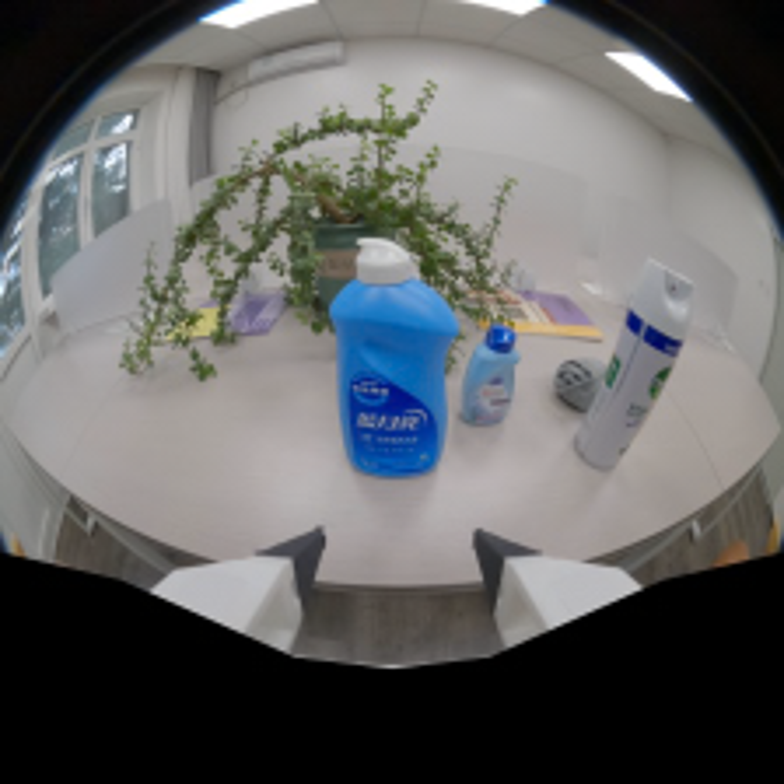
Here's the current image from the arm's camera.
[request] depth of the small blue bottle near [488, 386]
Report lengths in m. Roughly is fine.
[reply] Somewhere near 0.28 m.
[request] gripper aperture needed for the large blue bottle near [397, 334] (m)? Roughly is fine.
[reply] It's about 0.07 m across.
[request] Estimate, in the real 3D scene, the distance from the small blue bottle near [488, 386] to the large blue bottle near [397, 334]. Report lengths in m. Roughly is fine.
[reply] Estimated: 0.14 m.
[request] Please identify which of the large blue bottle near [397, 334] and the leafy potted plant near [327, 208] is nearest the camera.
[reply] The large blue bottle, it seems.
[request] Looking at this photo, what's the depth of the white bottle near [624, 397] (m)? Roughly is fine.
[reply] Around 0.21 m.
